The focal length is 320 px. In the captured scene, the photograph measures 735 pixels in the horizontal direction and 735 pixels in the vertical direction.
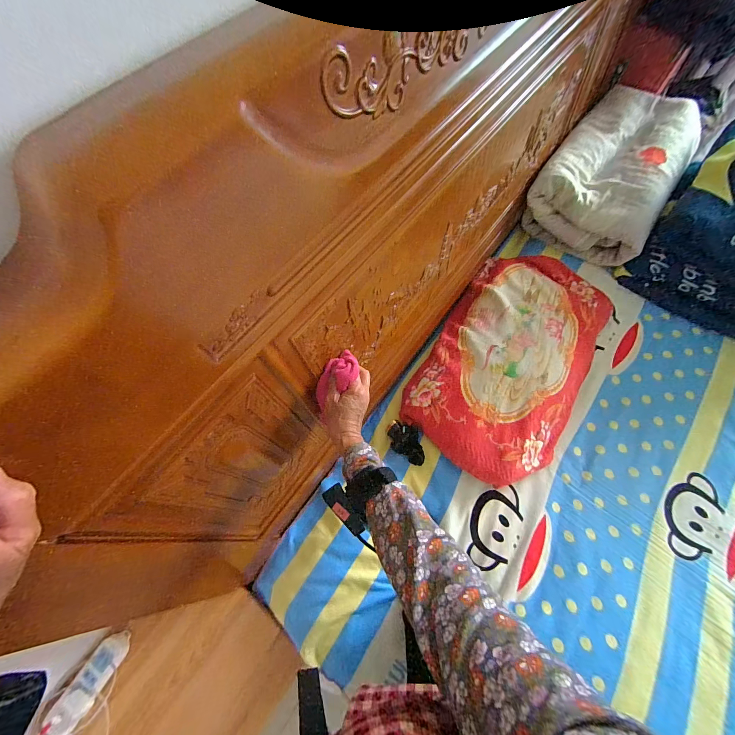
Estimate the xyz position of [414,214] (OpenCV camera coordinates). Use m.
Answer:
(0.072, -0.235, 0.490)

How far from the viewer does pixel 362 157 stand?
33.8cm

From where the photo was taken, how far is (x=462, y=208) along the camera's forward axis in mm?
628

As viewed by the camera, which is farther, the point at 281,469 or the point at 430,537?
the point at 281,469

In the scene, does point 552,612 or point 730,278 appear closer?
point 552,612

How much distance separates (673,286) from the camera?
0.90 m

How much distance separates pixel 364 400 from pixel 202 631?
67.9cm

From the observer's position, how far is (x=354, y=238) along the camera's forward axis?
400 millimetres

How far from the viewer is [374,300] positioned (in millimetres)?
523

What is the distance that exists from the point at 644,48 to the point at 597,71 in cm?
26.4

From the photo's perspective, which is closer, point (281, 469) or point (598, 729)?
point (598, 729)

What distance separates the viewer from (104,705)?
625 millimetres

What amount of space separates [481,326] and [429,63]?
58.6 cm

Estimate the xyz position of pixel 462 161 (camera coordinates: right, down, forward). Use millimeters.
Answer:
(158, -344, 530)

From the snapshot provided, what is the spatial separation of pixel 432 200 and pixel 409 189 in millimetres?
86

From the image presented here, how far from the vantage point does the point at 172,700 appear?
64.9 centimetres

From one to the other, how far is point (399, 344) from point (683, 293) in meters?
0.84

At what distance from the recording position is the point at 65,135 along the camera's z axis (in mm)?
205

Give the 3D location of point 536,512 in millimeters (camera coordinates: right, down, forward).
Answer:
(389, 335, 732)

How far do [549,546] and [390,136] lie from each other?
2.730 ft

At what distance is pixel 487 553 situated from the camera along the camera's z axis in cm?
69.7

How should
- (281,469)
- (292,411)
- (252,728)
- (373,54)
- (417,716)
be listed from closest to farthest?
(417,716), (373,54), (292,411), (281,469), (252,728)

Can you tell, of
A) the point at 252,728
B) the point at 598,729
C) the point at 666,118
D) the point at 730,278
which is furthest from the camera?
the point at 666,118
